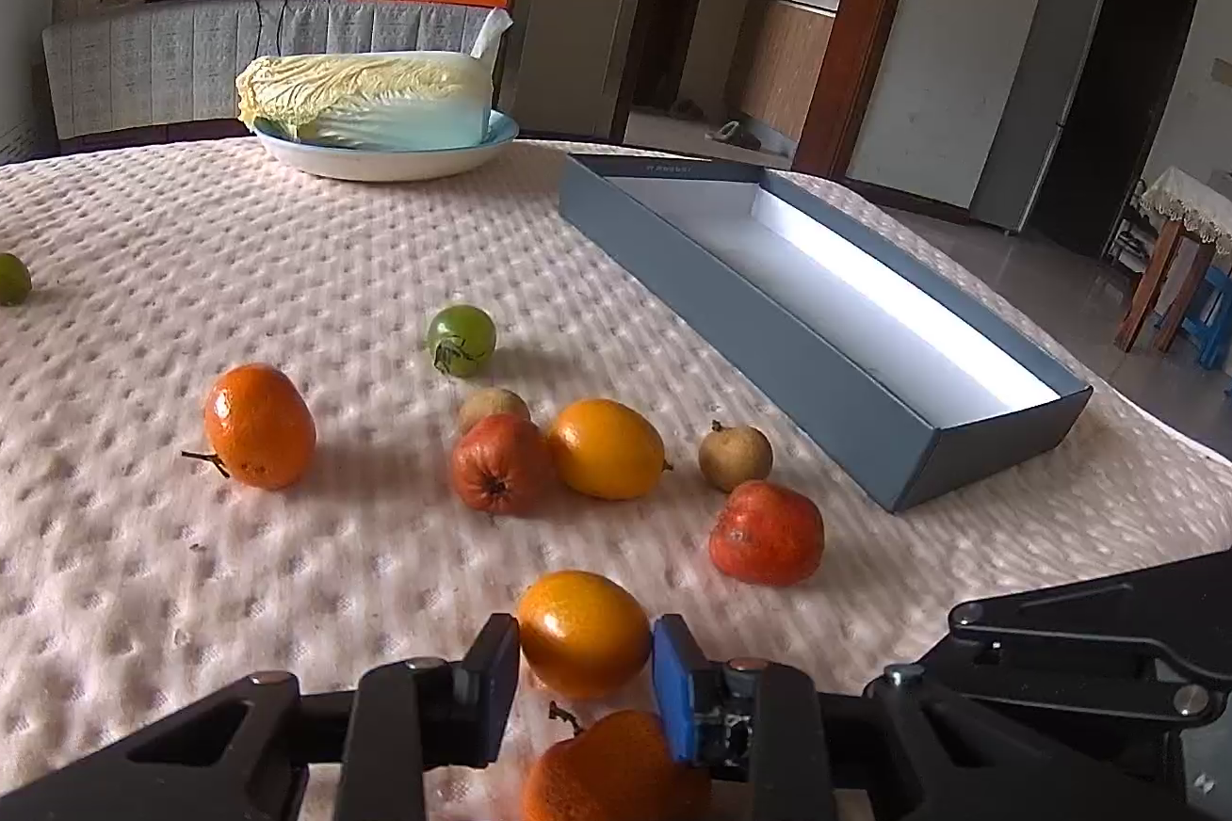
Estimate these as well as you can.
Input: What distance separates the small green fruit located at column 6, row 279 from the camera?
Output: 25.6 cm.
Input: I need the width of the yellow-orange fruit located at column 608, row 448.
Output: It measures about 3.7 cm.
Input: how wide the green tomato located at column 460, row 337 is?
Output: About 2.8 cm.
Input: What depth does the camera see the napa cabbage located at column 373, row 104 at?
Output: Close to 43.4 cm.
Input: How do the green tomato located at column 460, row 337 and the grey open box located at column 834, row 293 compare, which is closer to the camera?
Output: the green tomato
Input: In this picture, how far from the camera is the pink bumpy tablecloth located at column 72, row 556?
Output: Close to 17.1 cm.
